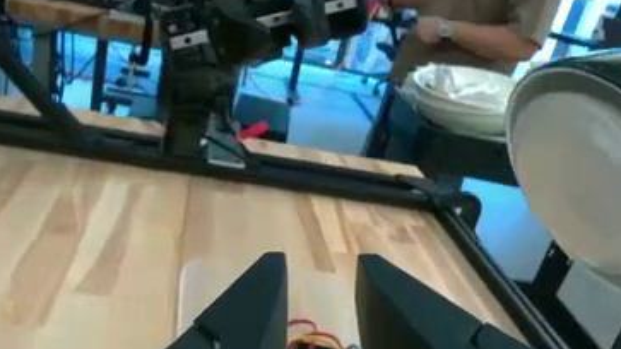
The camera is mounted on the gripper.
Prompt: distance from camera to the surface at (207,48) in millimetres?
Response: 495 mm.

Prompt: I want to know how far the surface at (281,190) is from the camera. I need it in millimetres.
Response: 764 mm.

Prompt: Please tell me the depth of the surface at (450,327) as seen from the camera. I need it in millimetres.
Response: 76 mm.

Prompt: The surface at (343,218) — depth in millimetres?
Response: 729 mm.

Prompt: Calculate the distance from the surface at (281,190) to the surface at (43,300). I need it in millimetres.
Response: 376 mm.

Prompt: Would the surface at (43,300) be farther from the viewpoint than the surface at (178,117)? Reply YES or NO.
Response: NO.

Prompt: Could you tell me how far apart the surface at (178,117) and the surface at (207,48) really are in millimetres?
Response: 238 mm.

